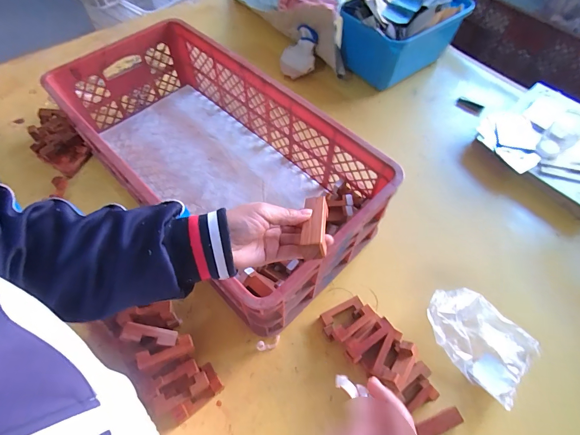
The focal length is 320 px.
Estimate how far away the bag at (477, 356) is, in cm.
54.3
